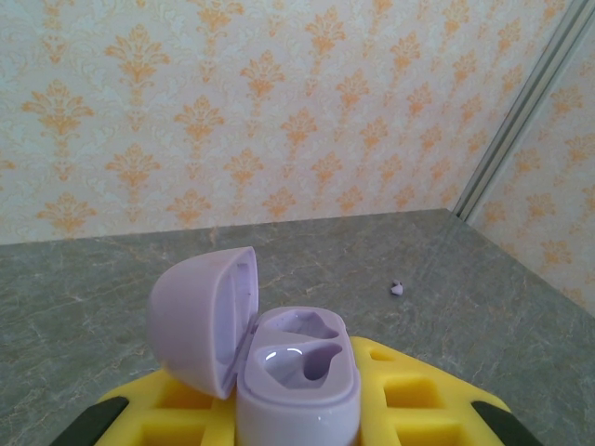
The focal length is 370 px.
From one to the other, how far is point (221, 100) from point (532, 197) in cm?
64.3

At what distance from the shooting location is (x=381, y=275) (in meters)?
0.546

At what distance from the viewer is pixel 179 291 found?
0.202 ft

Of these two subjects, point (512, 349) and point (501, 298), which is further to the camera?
point (501, 298)

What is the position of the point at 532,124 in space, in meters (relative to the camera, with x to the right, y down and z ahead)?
(0.472, -0.197, 0.715)

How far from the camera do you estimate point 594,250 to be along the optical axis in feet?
2.124

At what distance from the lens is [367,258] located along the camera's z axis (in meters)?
0.572

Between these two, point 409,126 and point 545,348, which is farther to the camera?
point 409,126

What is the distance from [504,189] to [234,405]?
2.798 ft

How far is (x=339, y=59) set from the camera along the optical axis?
48.1cm

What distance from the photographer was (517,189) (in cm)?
75.1

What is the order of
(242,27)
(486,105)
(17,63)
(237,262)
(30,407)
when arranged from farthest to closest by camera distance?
(486,105) > (242,27) > (17,63) > (30,407) > (237,262)

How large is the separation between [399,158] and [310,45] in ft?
0.930

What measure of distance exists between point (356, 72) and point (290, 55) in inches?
4.26

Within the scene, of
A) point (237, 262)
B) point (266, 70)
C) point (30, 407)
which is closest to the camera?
point (237, 262)

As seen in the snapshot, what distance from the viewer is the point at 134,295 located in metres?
0.396

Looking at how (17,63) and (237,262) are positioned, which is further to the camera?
(17,63)

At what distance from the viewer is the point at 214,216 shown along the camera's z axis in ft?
1.733

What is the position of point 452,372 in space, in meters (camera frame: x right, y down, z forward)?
(0.185, 0.173, 0.423)

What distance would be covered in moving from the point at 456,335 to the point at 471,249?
267 mm

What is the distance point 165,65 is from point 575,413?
1.980 feet

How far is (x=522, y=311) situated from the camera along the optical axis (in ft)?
1.844

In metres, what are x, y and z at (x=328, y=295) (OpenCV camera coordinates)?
(0.047, 0.093, 0.479)
